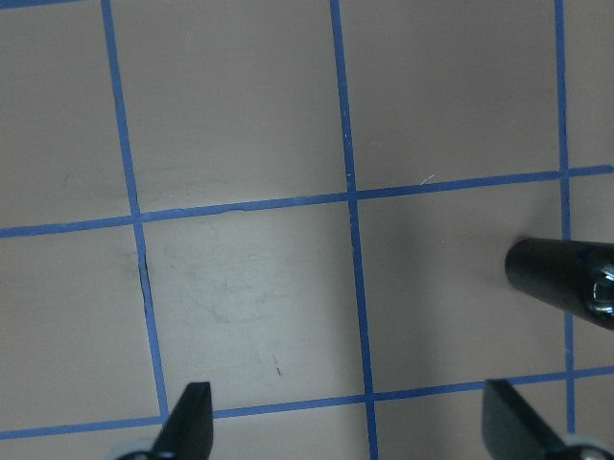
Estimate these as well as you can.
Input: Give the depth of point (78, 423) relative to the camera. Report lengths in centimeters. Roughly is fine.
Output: About 52 cm.
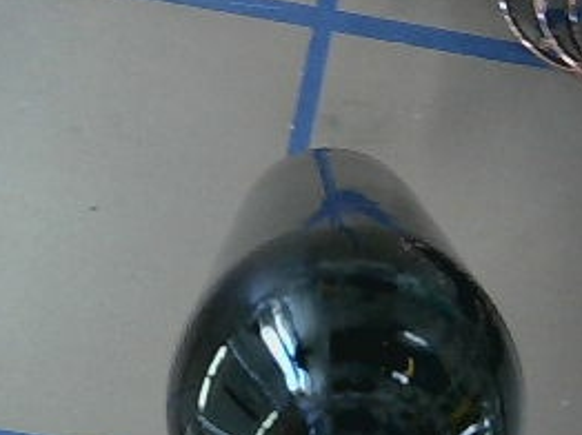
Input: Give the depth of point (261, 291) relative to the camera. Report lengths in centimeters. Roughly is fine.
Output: About 20 cm.
